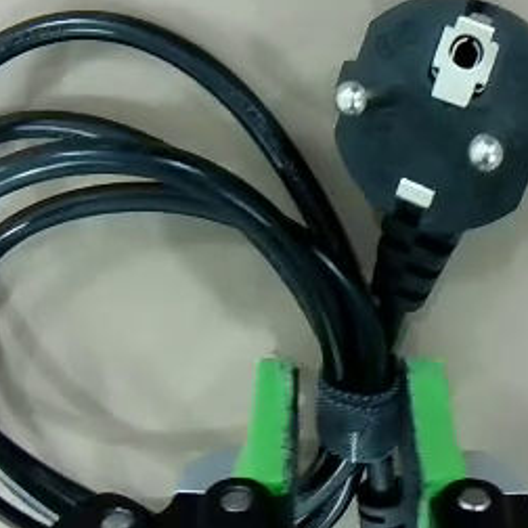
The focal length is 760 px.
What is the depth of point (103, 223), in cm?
16.2
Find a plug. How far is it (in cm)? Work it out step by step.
Position in the image: (449, 93)
Endpoints: (352, 61), (506, 212)
Apparent span = √((506 - 352)² + (212 - 61)²) = 216 px
True span ≈ 3.3 cm
Distance from the camera = focal length × true span / apparent span = 760 × 3.3 / 216 = 11.6 cm
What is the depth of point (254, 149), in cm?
14.9
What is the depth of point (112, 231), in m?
0.162
